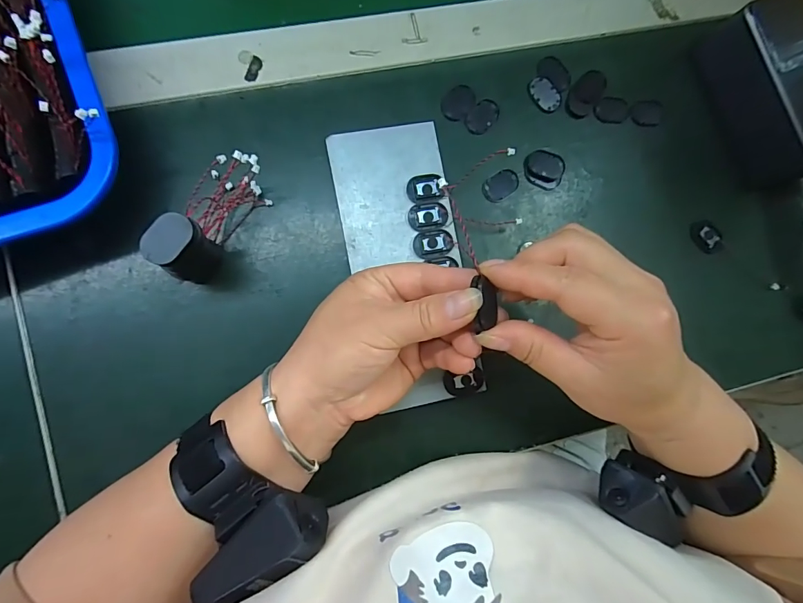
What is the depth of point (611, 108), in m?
0.322
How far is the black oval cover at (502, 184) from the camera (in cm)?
30.8
